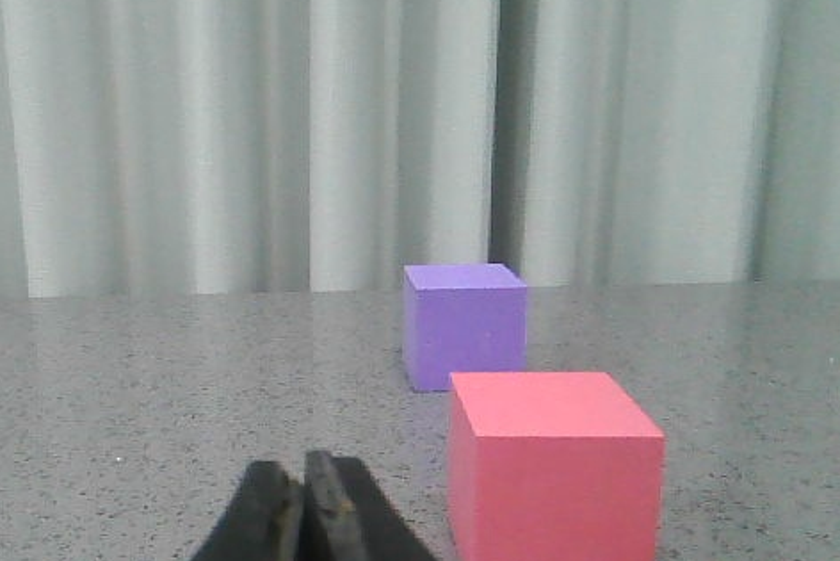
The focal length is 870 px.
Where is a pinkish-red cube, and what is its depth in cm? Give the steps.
Location: (552, 485)
Opposite edges: (449, 487), (662, 487)
Apparent size = 662 - 449 = 213 px
Actual size ≈ 7.6 cm
Depth = focal length · actual size / apparent size = 870 · 7.6 / 213 = 31.0 cm
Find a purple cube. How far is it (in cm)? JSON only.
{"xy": [463, 325], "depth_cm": 47.9}
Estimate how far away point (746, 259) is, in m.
0.732
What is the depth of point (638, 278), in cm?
75.2
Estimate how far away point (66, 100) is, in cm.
68.9
